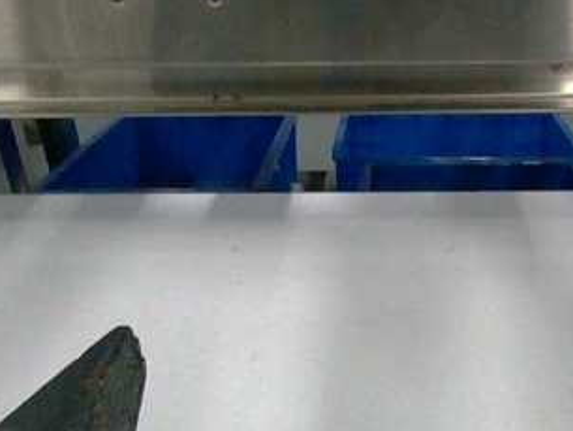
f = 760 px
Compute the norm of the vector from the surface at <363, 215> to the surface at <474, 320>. 12.8 centimeters
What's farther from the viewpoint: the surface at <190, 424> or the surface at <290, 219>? the surface at <290, 219>
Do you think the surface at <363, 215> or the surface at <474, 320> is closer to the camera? the surface at <474, 320>
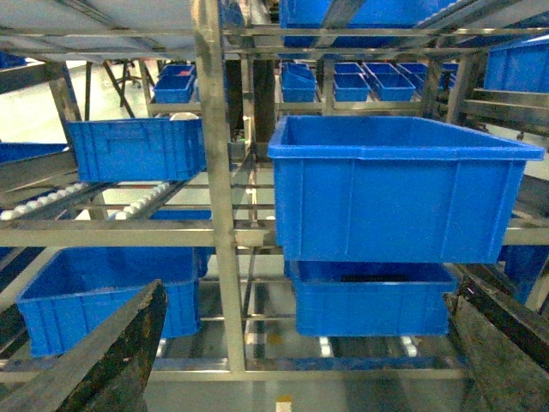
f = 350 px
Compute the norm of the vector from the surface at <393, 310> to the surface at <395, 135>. 45.9 centimeters
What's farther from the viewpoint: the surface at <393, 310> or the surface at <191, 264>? the surface at <191, 264>
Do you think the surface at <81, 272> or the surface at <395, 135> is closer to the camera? the surface at <395, 135>
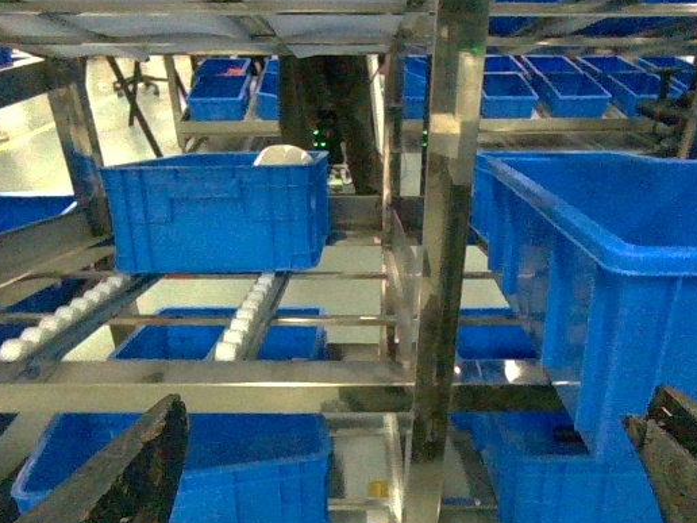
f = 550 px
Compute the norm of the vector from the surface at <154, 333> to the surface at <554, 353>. 105.6 centimeters
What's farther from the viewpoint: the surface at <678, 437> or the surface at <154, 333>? the surface at <154, 333>
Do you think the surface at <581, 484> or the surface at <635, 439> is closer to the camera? the surface at <635, 439>
